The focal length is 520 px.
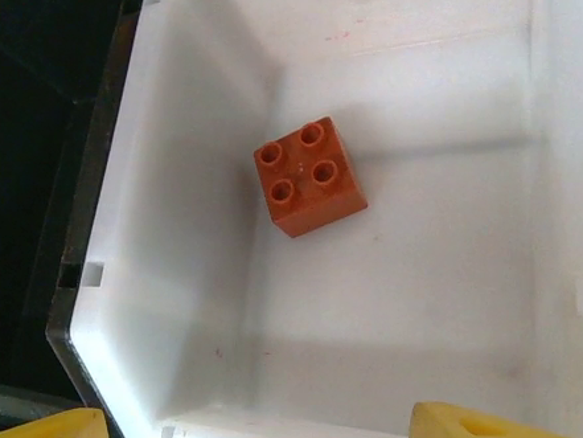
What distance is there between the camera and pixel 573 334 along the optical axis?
0.305 ft

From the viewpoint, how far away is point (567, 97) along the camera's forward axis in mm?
109

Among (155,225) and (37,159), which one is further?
(37,159)

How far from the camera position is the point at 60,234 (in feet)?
0.81

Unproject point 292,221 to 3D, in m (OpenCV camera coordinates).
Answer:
(0.000, 0.001, 0.186)

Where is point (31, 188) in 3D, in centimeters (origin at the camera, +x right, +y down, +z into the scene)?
(-12.8, -1.5, 24.6)

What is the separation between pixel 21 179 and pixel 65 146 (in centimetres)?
3.2

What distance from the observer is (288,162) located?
0.618ft

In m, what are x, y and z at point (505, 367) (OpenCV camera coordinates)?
(0.064, 0.045, 0.161)

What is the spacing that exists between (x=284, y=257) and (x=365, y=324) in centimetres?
4.0

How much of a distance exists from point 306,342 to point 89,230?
0.09 metres

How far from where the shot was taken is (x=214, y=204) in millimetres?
179

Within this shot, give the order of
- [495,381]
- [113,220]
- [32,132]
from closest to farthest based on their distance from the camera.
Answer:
[113,220] < [495,381] < [32,132]

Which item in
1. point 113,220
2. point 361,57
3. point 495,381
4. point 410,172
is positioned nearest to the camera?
point 113,220

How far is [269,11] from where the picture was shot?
19.6 centimetres

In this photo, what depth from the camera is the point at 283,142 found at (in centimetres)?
19.2

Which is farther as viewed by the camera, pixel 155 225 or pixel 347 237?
pixel 347 237

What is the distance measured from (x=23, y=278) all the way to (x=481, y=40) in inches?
8.79

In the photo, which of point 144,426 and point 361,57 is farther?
point 361,57

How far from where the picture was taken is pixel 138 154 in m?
0.14

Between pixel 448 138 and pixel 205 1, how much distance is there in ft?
0.32

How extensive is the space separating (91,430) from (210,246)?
0.10 m

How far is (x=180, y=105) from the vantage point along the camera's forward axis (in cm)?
16.3
